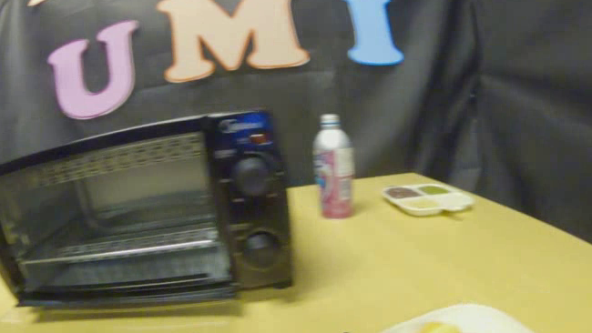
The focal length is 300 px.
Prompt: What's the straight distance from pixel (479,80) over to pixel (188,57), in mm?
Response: Around 872 millimeters

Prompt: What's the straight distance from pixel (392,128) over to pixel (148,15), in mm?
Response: Around 750 millimeters

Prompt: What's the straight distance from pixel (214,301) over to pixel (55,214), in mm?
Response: Around 271 millimeters

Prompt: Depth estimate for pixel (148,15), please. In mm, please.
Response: Around 630 millimeters

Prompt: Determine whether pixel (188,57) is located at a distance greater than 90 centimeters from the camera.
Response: No

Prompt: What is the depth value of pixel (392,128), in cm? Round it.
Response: Around 80 centimeters

